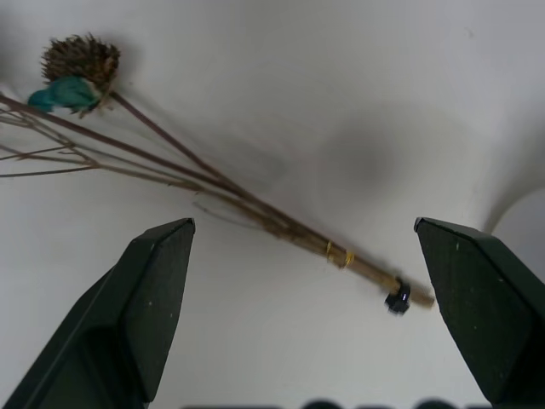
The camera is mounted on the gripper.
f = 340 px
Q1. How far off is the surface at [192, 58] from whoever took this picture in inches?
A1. About 5.4 inches

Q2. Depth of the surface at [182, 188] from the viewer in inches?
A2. About 5.5 inches

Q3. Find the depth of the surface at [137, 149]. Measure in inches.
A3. About 5.3 inches

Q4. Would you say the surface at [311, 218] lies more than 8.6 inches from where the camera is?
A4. Nope

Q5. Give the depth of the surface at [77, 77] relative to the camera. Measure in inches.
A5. About 5.1 inches

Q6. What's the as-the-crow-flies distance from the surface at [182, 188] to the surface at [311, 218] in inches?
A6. About 2.2 inches

